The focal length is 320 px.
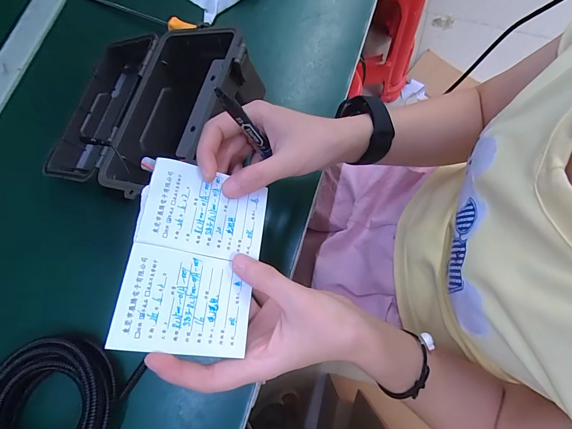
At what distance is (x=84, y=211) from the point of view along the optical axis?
481mm

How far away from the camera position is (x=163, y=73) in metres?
0.336

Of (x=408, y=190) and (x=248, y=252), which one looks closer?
(x=248, y=252)

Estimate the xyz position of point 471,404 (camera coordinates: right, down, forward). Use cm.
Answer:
(16.5, 16.9, 28.4)

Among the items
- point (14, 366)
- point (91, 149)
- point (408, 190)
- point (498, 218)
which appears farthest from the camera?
point (408, 190)

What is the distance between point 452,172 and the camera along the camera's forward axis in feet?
1.381

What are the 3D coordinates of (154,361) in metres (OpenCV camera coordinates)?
(-0.079, 0.088, 0.192)

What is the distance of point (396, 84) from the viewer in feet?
3.451

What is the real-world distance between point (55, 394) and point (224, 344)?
0.750 ft

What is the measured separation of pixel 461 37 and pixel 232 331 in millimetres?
1365

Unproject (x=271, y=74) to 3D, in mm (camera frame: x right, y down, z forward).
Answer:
(-17, -169, 387)

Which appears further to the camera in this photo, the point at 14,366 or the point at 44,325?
the point at 44,325

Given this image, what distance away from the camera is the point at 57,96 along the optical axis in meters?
0.415

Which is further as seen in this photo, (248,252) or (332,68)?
(332,68)

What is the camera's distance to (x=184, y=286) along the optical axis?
0.704 feet

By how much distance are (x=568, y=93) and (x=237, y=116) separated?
211 mm

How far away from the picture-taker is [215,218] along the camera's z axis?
9.37 inches

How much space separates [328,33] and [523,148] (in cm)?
29.7

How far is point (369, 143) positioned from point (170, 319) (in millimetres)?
223

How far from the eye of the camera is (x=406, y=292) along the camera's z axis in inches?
15.29

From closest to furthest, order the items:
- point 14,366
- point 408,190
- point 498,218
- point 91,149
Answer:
point 498,218, point 14,366, point 91,149, point 408,190

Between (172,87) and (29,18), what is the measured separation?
25.7 cm

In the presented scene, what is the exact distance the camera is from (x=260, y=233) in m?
0.252
